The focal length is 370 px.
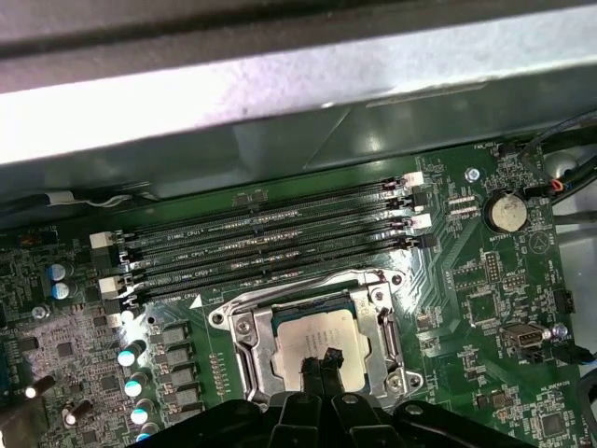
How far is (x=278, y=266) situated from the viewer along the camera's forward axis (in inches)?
7.42

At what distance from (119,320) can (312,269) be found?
0.10m

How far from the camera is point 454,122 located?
5.47 inches

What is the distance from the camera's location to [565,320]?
8.15 inches

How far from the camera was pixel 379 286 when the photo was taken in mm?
190

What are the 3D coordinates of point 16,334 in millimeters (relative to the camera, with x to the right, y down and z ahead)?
(-137, 51, 178)

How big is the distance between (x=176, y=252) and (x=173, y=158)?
8.2cm

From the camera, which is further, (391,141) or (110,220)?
(110,220)

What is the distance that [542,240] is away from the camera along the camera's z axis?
0.672ft

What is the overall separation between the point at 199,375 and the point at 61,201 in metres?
0.11

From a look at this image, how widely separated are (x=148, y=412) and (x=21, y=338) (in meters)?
0.07

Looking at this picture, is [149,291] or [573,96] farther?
[149,291]

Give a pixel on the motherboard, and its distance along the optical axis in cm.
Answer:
(486, 308), 20.2 cm

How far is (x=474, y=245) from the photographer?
0.20 m

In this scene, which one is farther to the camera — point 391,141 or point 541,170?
point 541,170

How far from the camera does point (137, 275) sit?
177mm

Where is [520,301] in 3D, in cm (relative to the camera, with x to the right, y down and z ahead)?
(12.4, 4.1, 20.4)

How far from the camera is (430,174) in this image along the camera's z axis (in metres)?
0.20
